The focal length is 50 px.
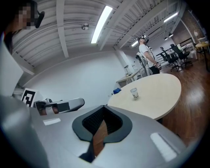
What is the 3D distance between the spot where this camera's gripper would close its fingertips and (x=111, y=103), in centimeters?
57.9

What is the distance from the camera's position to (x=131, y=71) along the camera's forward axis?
2.83 m

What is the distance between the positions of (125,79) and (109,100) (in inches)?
56.70

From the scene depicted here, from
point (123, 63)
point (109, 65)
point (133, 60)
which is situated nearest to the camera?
point (109, 65)

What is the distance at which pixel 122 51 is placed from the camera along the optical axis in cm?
293.9

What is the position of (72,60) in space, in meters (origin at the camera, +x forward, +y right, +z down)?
(1.757, -1.411, -0.929)

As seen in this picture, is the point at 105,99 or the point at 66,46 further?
the point at 105,99

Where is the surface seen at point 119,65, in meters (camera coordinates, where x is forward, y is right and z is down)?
(2.822, 0.824, -1.022)

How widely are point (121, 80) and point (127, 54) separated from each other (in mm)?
2721

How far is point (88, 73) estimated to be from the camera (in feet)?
6.48

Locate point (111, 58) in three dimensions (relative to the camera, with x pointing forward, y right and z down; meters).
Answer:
(2.681, 0.355, -1.362)

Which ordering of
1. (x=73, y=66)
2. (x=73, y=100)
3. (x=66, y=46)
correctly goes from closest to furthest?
(x=73, y=100), (x=66, y=46), (x=73, y=66)

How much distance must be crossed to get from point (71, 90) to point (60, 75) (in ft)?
2.44

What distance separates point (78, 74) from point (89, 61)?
2.551ft

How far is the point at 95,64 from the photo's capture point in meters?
2.17

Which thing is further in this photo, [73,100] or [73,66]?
[73,66]

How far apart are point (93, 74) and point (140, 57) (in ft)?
5.79

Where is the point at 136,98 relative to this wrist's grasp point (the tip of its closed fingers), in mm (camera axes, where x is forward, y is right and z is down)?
(322, 311, 104)

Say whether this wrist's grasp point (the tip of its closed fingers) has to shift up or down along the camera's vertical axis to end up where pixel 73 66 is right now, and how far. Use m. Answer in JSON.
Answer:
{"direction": "up", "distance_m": 0.691}

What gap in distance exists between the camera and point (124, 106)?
439 millimetres

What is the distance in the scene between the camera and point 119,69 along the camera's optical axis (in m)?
2.73

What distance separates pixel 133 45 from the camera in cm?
255.3

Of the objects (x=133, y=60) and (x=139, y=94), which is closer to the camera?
(x=139, y=94)

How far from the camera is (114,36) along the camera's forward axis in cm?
204.2

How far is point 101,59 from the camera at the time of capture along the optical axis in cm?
236.0

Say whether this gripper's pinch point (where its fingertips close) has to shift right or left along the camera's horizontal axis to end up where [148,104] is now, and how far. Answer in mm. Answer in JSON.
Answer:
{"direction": "right", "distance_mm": 327}

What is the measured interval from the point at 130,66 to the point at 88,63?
2.52 meters
